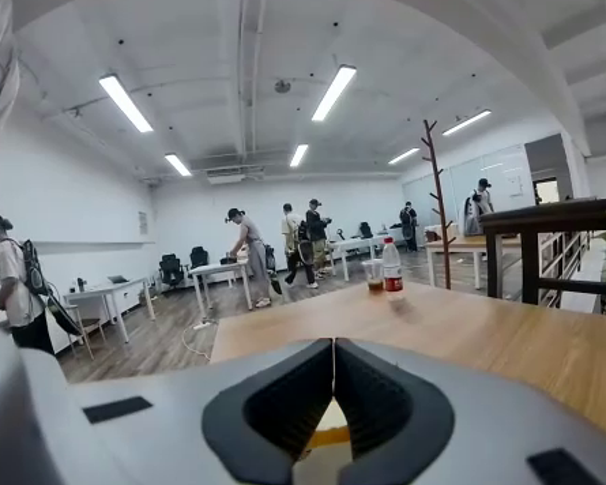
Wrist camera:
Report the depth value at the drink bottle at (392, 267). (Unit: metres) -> 0.66 meters.
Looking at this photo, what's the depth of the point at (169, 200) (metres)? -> 5.45 meters.
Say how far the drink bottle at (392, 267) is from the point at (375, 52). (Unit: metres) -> 3.51 meters.
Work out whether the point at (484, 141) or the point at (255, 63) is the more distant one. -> The point at (484, 141).
